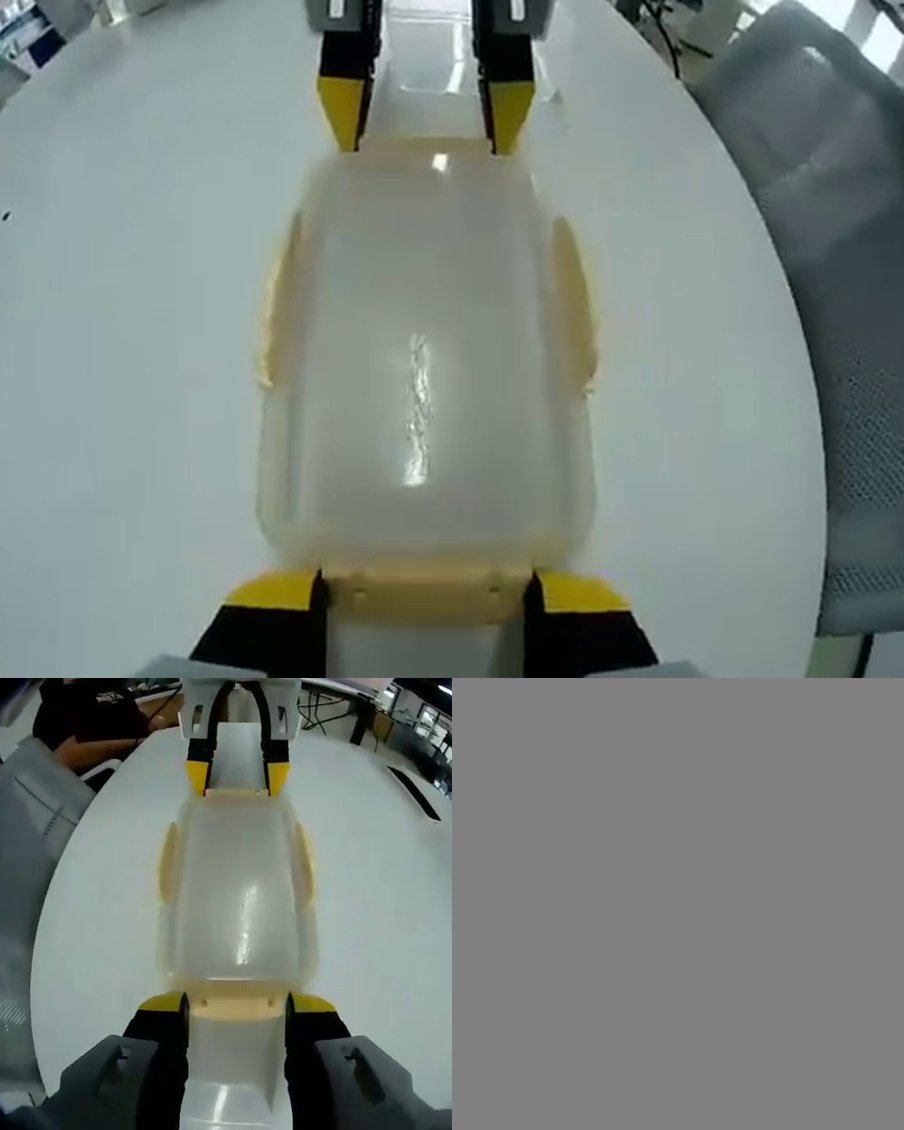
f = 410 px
Out of the point at column 513, row 249 and the point at column 469, row 579, which one is the farther away? Answer: point at column 513, row 249
What's the depth of the point at column 86, row 287 in this frame? (in cm) Leave out the unit. Answer: 15.1
dist the point at column 133, row 178 to the point at column 600, row 120? (in cm) Leave out the unit. Answer: 29.5
Give an estimate of the distance between the point at column 469, row 579 and the point at column 513, row 249. (in cm) Leave out the unit. Answer: 12.2
